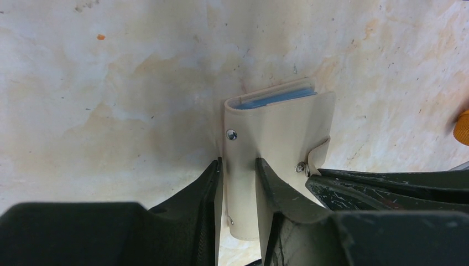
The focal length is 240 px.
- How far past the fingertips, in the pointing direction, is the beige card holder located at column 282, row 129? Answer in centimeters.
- 1.4 cm
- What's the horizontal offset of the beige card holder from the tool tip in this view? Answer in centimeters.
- right by 2.7 cm
